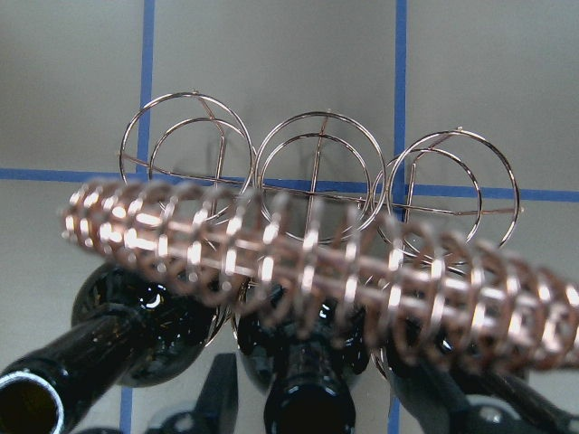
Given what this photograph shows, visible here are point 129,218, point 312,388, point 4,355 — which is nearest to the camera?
point 129,218

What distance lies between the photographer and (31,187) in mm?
383

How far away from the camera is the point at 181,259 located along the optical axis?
6.6cm

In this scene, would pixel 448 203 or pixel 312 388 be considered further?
pixel 448 203

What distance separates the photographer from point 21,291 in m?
0.378

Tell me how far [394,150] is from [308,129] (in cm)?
8.1

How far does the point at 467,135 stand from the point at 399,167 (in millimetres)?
67

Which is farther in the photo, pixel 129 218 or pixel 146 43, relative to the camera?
pixel 146 43

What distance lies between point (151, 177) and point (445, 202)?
0.268m

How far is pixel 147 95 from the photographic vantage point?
385 millimetres

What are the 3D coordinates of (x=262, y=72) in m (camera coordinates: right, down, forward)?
(-0.030, -0.131, 0.385)

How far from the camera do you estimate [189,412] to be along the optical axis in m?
0.109

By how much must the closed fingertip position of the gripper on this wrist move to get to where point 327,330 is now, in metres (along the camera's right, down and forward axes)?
(0.003, -0.010, 0.021)

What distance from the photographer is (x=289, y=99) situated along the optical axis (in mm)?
384

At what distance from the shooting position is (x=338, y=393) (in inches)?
5.31

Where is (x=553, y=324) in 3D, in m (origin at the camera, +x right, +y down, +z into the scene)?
(0.043, 0.018, 0.069)

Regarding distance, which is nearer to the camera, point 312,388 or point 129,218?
point 129,218

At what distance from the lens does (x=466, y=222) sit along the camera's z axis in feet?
1.235

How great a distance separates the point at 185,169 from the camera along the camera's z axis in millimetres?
382

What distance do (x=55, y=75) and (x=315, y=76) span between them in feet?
0.791

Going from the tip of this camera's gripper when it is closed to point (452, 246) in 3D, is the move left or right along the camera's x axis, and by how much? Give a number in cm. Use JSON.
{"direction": "right", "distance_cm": 2.4}

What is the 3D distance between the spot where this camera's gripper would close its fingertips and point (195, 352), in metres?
0.087

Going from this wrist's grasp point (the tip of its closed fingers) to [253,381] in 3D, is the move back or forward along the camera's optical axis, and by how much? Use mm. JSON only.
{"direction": "back", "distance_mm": 29}

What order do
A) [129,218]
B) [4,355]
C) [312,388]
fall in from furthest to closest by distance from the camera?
1. [4,355]
2. [312,388]
3. [129,218]

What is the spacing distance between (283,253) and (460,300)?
33mm

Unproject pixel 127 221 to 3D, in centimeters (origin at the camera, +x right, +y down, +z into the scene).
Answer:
(-2.7, 0.1, 6.6)

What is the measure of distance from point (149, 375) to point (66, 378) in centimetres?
8.7
